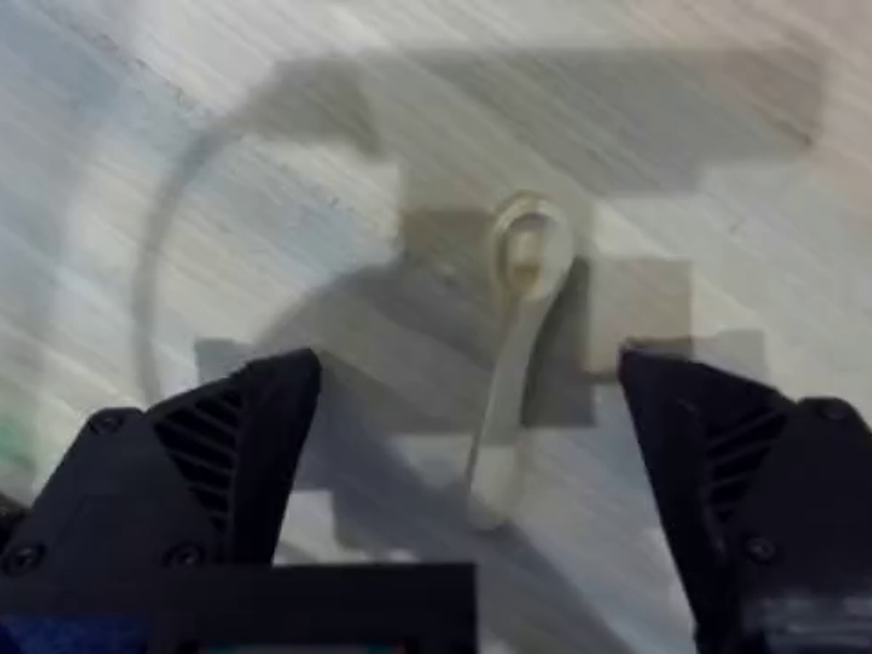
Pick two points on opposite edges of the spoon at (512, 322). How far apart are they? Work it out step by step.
Physical span ~ 10.6 cm
Edge pixels: (468, 506), (543, 197)
Span in the image = sqrt((543 - 468)**2 + (506 - 197)**2) = 318 px
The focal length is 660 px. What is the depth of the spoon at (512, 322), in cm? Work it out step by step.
Depth = focal length * physical span / span in the image = 660 * 10.6 / 318 = 22.0 cm
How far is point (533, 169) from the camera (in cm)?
19.6
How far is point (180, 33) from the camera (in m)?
0.186
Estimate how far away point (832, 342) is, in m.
0.211
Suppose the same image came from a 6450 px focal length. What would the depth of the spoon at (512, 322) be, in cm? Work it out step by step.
Depth = focal length * physical span / span in the image = 6450 * 10.6 / 318 = 215.0 cm
